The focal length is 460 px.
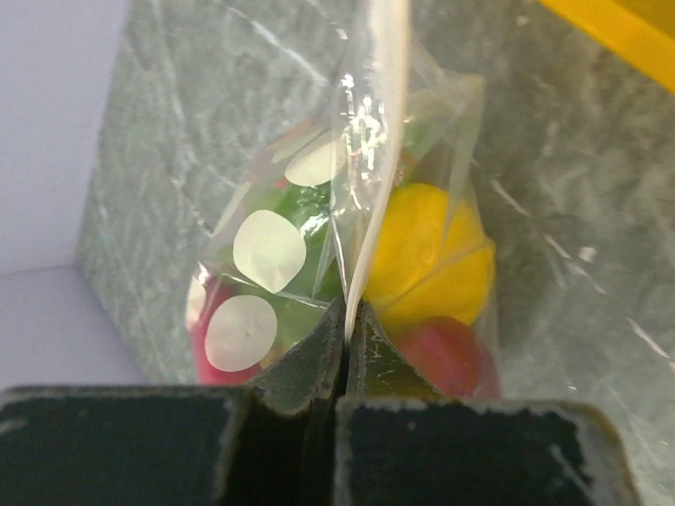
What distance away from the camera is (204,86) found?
40.2cm

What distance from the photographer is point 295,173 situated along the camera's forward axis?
0.529 feet

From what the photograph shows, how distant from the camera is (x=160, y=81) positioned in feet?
1.46

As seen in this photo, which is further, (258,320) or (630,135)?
(630,135)

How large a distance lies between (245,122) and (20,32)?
0.24 metres

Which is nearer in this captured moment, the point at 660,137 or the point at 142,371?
the point at 660,137

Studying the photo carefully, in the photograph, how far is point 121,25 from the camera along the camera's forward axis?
0.47 m

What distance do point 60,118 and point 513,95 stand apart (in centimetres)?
48.5

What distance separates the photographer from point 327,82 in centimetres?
31.1

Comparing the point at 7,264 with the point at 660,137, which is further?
the point at 7,264

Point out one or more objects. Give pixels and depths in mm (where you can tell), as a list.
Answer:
- dotted zip-top bag (264, 253): 159 mm
- whitish zipper (390, 116)
- yellow lemon (423, 248): 169 mm

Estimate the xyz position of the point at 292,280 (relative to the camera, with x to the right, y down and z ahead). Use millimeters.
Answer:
(-15, 9, 153)

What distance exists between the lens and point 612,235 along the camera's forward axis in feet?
0.70

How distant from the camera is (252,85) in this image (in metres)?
0.36

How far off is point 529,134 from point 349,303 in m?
0.16

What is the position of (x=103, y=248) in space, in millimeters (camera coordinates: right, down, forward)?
(-298, -6, 605)

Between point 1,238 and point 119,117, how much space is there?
239mm

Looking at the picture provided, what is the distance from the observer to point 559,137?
220 mm
